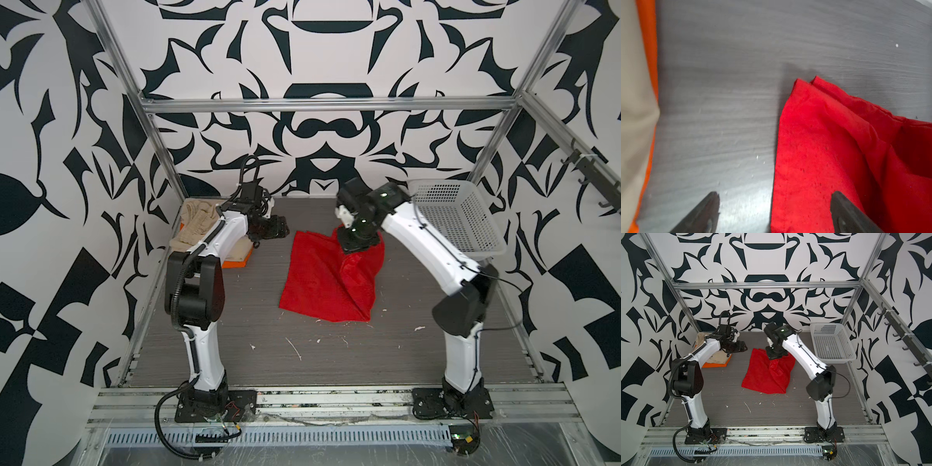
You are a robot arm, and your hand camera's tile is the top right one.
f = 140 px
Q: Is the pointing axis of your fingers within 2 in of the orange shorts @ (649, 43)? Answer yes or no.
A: no
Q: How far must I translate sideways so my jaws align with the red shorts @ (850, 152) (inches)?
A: 5.4 right
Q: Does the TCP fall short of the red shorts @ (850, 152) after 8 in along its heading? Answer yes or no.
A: no
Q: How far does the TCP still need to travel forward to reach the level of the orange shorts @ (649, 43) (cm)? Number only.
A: 7.9
